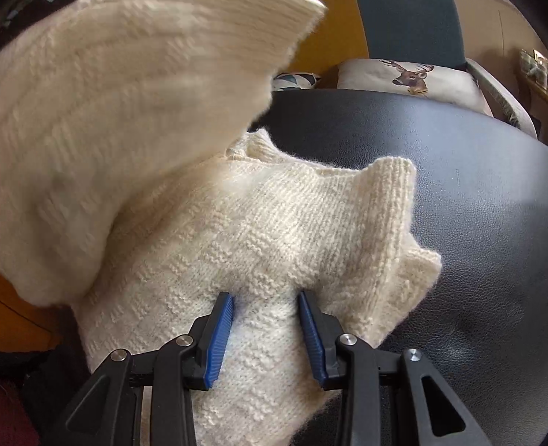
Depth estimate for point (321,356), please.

Around 2.8 in.

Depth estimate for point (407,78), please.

Around 18.1 in.

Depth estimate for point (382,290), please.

Around 4.0 in.

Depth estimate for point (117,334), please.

Around 4.3 in.

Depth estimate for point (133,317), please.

Around 4.5 in.

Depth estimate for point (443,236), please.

Around 5.3 in.

